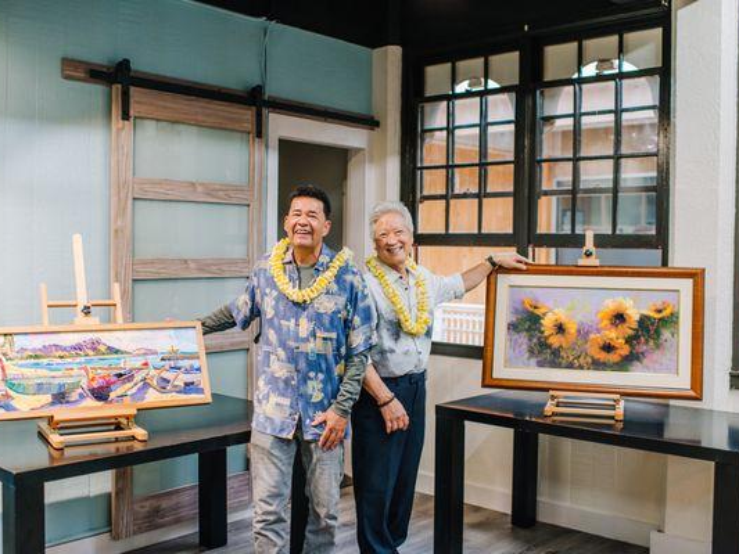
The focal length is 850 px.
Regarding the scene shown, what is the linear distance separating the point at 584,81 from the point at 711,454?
219 centimetres

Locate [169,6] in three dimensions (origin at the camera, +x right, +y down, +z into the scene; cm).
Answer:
(-97, -131, 412)

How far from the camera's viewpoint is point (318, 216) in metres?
3.04

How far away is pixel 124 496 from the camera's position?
394cm

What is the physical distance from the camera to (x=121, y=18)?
3.93 m

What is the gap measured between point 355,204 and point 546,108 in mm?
1305

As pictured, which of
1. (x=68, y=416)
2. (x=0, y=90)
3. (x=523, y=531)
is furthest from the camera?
(x=523, y=531)

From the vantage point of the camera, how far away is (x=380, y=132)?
17.1ft

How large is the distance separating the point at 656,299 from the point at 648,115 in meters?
1.17

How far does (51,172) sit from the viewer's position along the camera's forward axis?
3701 mm

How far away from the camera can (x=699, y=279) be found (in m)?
3.45

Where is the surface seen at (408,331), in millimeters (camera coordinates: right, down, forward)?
(161, 228, 3551)

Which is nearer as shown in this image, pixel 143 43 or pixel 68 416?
pixel 68 416

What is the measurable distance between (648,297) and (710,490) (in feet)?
3.33

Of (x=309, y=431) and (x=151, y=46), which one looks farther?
(x=151, y=46)

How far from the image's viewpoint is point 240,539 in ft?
13.7

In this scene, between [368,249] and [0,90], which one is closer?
[0,90]

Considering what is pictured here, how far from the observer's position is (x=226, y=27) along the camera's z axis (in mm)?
4365

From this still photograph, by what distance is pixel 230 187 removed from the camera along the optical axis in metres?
4.37

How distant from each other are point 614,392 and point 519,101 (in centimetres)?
186

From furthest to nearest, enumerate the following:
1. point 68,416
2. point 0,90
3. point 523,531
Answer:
point 523,531 > point 0,90 > point 68,416

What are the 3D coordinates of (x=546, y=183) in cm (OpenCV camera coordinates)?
(95, -50, 461)

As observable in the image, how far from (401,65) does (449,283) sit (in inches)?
74.1
